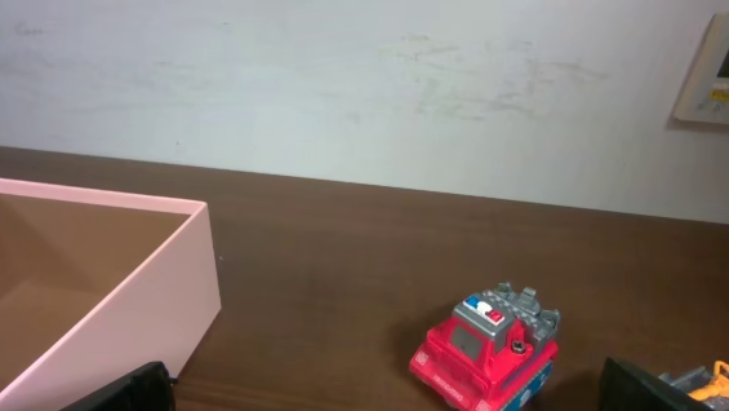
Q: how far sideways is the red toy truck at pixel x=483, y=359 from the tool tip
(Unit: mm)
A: 66 millimeters to the right
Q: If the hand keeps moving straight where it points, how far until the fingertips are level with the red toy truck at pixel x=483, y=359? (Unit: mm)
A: roughly 128 millimeters
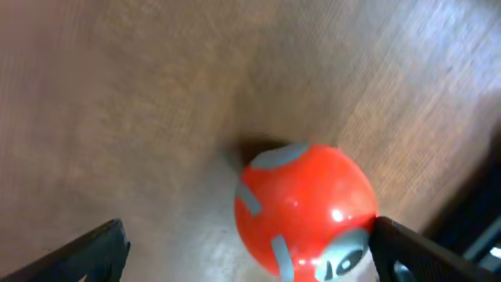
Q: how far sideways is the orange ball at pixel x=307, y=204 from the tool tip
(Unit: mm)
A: 20 millimeters to the right
